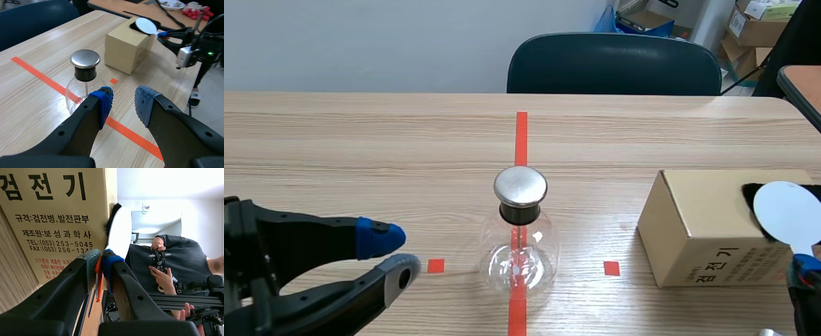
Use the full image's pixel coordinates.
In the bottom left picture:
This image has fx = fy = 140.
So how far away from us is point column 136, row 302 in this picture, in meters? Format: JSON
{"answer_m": 0.060}
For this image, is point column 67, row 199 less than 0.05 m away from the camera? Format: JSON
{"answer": false}
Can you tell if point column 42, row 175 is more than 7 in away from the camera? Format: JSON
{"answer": false}
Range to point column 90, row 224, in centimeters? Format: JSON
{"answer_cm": 12.5}
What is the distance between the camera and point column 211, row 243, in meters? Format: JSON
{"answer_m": 2.276}
